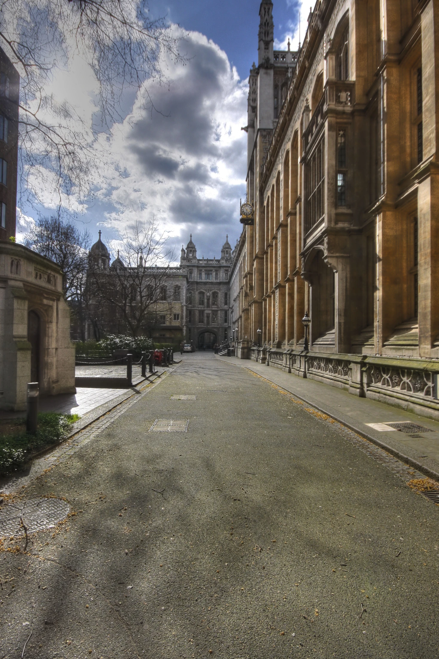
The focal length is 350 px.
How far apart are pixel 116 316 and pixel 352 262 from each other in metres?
35.4

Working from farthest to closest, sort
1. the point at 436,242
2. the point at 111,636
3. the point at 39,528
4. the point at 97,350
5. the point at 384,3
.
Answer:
the point at 97,350
the point at 384,3
the point at 436,242
the point at 39,528
the point at 111,636

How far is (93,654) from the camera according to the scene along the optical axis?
6.20 feet

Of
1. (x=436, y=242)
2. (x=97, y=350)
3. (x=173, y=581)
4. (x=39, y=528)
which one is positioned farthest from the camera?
(x=97, y=350)

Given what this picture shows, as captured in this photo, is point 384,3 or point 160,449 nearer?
point 160,449

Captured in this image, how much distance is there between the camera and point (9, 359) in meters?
7.80

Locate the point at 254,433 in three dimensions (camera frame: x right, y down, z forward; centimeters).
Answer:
(67, 198, 669)

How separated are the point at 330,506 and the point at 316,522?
41cm

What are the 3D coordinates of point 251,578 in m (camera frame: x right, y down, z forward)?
(0.23, 1.80, 2.53)

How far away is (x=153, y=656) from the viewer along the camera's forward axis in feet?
6.19

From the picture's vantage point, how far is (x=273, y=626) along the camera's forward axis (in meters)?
2.10

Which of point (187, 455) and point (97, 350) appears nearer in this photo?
point (187, 455)

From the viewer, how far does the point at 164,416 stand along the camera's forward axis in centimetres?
804

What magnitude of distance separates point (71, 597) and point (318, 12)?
24.2m

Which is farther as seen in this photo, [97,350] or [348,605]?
[97,350]

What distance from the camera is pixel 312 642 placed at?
199 centimetres

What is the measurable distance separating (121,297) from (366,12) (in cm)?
2780

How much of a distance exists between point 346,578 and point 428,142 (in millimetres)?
10965

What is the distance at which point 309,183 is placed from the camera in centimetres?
1828

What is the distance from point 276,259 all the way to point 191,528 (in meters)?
29.4

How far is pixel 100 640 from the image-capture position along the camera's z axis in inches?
78.4

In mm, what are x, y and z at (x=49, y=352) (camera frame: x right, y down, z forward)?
(-4838, 660, 9914)

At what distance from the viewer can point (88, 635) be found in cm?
202
